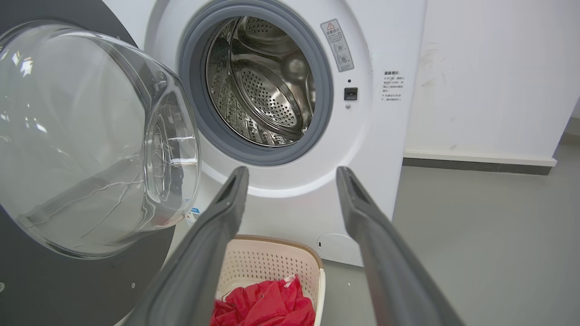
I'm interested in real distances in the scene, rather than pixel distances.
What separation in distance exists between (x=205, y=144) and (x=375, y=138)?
1.301 feet

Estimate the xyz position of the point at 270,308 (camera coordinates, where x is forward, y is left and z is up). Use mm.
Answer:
(466, 36, -305)

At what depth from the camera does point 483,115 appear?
0.832 metres

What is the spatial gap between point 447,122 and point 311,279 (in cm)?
80.8

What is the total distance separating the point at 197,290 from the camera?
0.208ft

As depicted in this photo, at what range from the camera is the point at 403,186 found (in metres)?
0.901

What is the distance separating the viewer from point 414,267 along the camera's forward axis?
0.205 ft

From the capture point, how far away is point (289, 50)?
74.8cm

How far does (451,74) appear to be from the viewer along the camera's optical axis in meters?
0.804

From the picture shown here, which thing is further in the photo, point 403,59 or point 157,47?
point 157,47

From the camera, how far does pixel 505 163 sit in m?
0.882

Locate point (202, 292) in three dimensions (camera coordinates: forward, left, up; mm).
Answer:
(65, 25, -38)

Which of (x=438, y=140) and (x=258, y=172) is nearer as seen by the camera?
(x=258, y=172)

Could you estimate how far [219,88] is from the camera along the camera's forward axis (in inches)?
30.48

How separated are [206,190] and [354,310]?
0.484 meters

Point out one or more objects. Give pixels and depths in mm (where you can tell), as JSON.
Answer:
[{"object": "door", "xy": [90, 135]}, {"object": "machine", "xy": [384, 135], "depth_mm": 395}]

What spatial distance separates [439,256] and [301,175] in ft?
1.578

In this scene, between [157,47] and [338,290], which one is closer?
[157,47]
